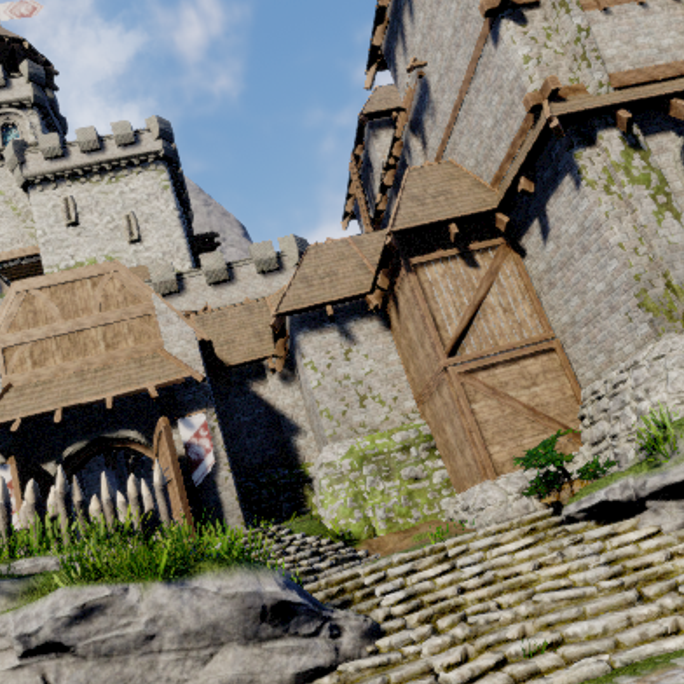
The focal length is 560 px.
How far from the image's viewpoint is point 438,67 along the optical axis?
1769 centimetres

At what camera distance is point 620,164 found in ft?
40.5

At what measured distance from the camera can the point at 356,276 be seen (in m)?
17.9

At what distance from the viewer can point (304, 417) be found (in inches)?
736

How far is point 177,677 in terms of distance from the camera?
259 inches

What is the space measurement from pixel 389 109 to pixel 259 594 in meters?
21.2

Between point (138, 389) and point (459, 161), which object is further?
point (459, 161)

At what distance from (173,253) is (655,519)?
120 feet

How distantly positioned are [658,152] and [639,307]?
3750 millimetres

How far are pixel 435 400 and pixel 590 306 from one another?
4.34m

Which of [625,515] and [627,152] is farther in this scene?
[627,152]

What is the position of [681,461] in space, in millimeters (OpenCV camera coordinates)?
(5605, 2018, 9125)

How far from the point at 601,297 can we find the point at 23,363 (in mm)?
15110

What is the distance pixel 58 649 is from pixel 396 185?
20.1 meters

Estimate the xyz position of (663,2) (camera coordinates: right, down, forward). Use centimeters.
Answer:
(768, -795, 1473)

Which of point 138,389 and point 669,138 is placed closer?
point 669,138

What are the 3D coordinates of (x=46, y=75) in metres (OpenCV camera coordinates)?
(-26.27, -23.09, 52.81)

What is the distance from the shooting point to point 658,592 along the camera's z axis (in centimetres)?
781

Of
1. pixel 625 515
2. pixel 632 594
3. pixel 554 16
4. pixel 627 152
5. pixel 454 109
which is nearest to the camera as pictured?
pixel 632 594

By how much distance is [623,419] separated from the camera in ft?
37.6

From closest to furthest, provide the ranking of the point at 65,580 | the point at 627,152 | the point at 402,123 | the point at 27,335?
1. the point at 65,580
2. the point at 627,152
3. the point at 27,335
4. the point at 402,123

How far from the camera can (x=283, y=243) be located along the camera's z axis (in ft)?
115

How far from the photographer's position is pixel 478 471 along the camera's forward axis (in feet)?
42.3
